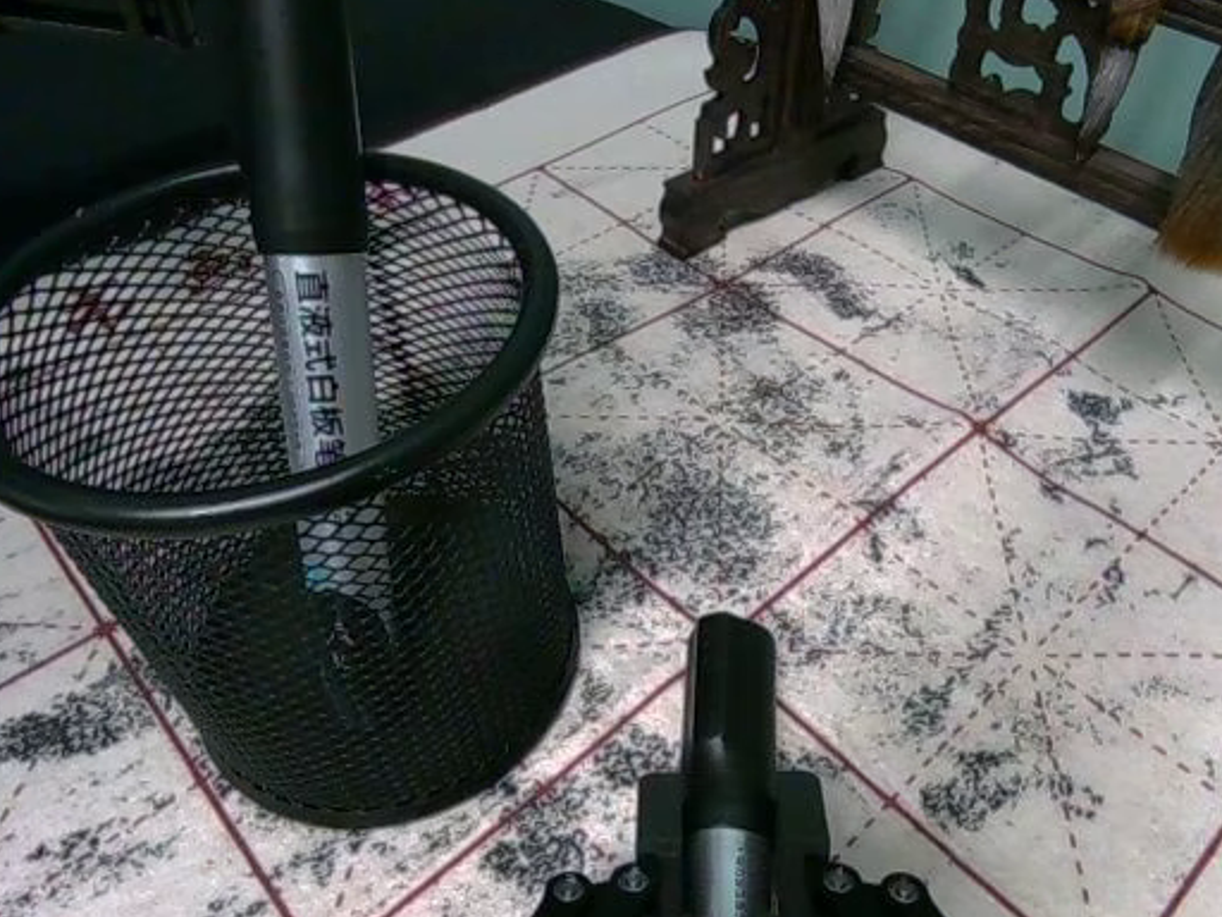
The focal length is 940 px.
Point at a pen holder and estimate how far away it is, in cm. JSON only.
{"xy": [103, 378], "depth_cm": 17.1}
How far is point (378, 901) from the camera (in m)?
0.177
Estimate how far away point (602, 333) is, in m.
0.291
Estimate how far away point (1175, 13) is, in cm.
21.2
